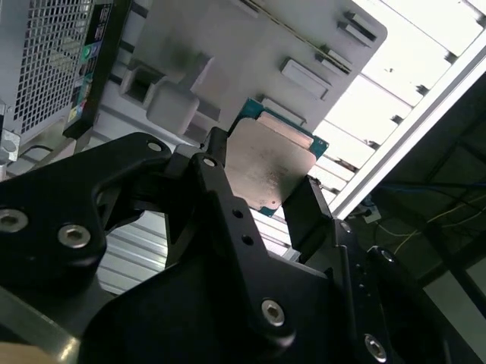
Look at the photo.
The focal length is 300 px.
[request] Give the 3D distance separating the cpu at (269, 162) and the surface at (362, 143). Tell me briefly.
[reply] Roughly 27.0 centimeters.
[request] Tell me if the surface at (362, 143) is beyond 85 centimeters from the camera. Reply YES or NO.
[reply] NO
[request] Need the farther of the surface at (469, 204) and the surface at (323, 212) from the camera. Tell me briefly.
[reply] the surface at (469, 204)
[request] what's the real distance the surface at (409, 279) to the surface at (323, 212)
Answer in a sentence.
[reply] It's about 4.0 centimeters.
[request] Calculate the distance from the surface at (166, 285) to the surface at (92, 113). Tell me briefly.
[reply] About 33.1 centimeters, straight-line.
